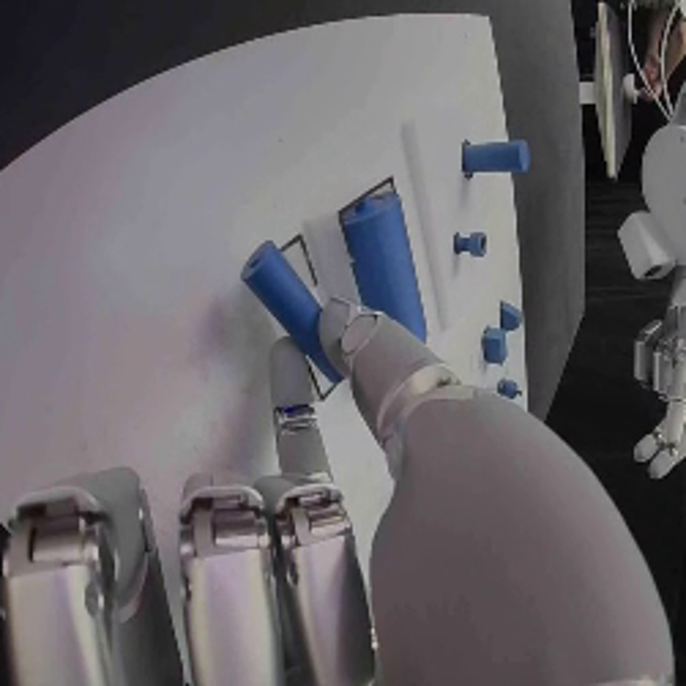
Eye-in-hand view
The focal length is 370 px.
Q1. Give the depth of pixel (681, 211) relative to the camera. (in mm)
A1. 232mm.

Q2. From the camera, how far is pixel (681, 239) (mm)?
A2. 237mm.

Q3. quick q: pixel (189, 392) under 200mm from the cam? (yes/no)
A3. Yes.

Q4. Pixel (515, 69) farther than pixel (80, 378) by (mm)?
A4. 229mm.

